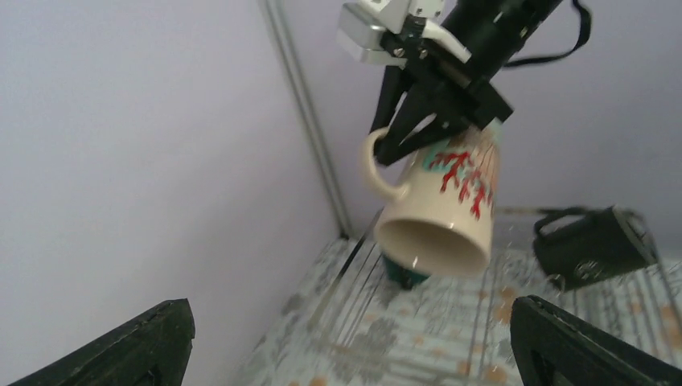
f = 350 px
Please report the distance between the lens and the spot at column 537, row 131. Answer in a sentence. The camera sees the spot at column 537, row 131 at a depth of 573 mm.
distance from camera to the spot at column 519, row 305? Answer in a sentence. From the lens, the spot at column 519, row 305 is about 90 mm away.
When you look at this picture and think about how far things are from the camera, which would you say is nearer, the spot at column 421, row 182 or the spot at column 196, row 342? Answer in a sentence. Of the spot at column 421, row 182 and the spot at column 196, row 342, the one in front from the camera's view is the spot at column 421, row 182.
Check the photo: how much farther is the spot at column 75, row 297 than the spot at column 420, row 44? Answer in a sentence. Measured from the camera, the spot at column 75, row 297 sits behind the spot at column 420, row 44 by 160 mm.
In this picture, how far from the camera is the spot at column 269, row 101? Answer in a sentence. The spot at column 269, row 101 has a depth from the camera of 646 mm.
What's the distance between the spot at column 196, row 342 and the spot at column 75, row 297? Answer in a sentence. As the crow flies, the spot at column 196, row 342 to the spot at column 75, row 297 is 186 mm.
